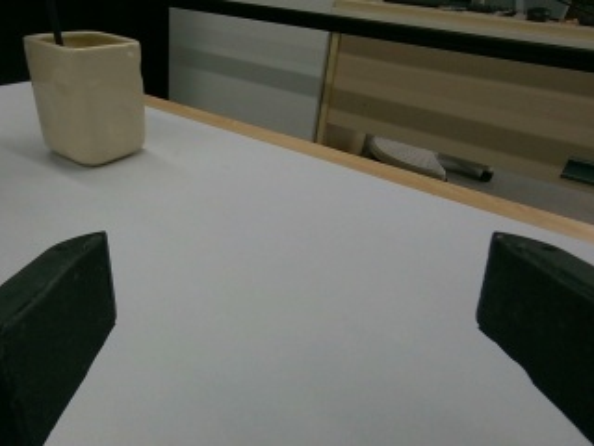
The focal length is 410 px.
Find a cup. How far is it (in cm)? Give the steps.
Position in the image: (88, 91)
Edges: (36, 102), (143, 93)
Size in the image = √((143 − 36)² + (102 − 93)²) = 107 px
Physical size ≈ 9.6 cm
Distance from the camera = focal length × physical size ÷ size in the image = 410 × 9.6 ÷ 107 = 36.8 cm
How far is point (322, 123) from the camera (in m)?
1.549
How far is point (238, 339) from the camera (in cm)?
21.8
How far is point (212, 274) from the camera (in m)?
0.263
